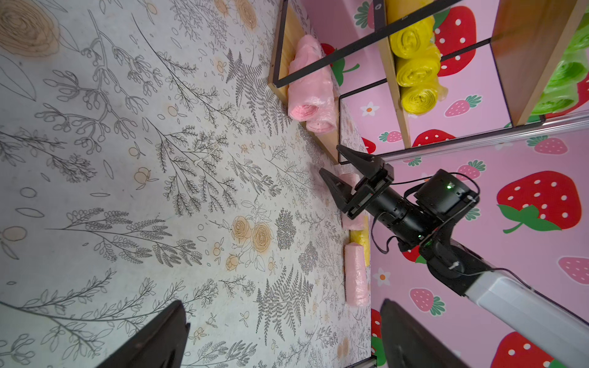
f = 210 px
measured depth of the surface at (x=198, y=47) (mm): 231
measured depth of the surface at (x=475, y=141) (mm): 738
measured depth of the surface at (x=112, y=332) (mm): 146
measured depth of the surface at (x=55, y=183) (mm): 131
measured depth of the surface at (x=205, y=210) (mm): 216
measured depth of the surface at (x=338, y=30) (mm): 534
